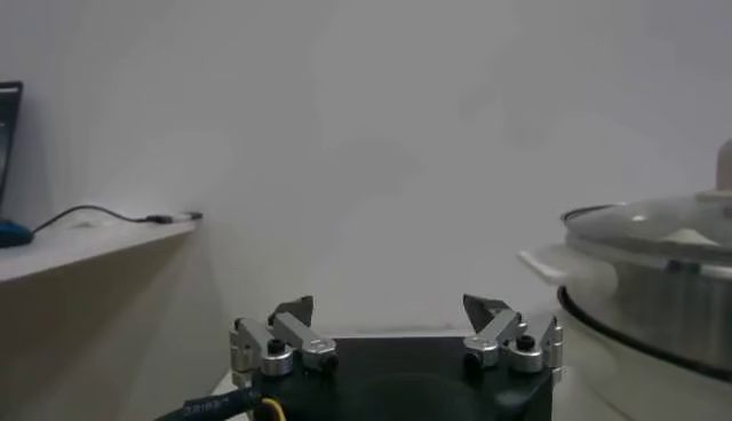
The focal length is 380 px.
<question>Give the depth of point 213,23 relative to the camera. Answer in a sentence.</question>
<answer>Point 213,23 is at a depth of 59.7 cm.</answer>
<question>Give the depth of point 92,103 relative to the camera. Answer in a sentence.</question>
<answer>Point 92,103 is at a depth of 62.3 cm.</answer>
<question>Give the depth of point 585,122 relative to the camera. Answer in a sentence.</question>
<answer>Point 585,122 is at a depth of 57.8 cm.</answer>
<question>Give the depth of point 669,167 relative to the camera. Answer in a sentence.</question>
<answer>Point 669,167 is at a depth of 57.7 cm.</answer>
<question>Give the depth of point 612,116 relative to the camera. Answer in a sentence.</question>
<answer>Point 612,116 is at a depth of 57.3 cm.</answer>
